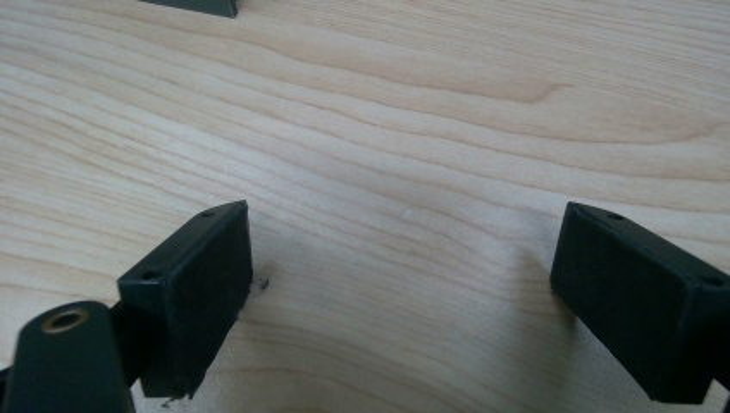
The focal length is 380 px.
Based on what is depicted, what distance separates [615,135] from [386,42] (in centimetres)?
8.8

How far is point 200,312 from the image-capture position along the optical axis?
0.222 feet

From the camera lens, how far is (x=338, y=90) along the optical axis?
0.442 ft

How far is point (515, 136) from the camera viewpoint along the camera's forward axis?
0.12m

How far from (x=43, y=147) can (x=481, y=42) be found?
161 mm

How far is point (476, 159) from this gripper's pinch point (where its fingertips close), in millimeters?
36

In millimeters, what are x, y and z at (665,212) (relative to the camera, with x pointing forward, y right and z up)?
(111, 90, -2)

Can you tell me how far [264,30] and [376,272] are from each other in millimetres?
110

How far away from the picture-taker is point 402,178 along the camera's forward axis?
11.8 cm

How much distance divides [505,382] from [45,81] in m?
0.18

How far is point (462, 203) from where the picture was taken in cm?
11.3

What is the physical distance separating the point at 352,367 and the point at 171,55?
132 mm

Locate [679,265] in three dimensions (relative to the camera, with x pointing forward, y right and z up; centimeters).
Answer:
(6.1, 5.2, -1.0)

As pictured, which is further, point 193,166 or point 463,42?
point 463,42

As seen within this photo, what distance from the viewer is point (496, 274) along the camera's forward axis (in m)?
0.10

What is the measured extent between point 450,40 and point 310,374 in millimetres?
128

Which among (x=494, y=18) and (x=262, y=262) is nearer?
(x=262, y=262)

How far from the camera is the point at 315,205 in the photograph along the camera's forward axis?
4.48 inches

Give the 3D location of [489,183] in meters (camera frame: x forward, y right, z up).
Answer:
(0.117, 0.039, 0.007)

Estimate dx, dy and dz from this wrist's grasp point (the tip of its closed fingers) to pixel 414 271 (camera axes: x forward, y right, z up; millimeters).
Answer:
(-8, 5, -11)

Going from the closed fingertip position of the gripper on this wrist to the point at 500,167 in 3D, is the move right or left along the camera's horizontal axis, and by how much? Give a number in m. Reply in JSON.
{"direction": "right", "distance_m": 0.034}

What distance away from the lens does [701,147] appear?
12.2cm

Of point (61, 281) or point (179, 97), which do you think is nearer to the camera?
point (61, 281)

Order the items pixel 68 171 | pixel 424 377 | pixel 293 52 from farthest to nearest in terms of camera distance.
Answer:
pixel 293 52, pixel 68 171, pixel 424 377

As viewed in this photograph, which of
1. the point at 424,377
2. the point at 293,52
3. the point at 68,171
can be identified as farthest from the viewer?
the point at 293,52

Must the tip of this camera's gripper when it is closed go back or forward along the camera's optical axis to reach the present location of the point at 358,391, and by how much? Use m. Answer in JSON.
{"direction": "back", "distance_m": 0.022}

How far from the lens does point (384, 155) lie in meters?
0.12
